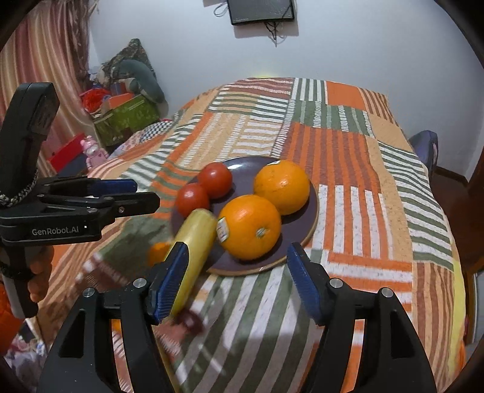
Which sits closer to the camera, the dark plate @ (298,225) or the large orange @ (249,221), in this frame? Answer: The large orange is closer.
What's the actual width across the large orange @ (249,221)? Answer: About 5.9 centimeters across.
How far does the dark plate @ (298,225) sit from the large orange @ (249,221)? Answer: Just about 7.0 centimeters.
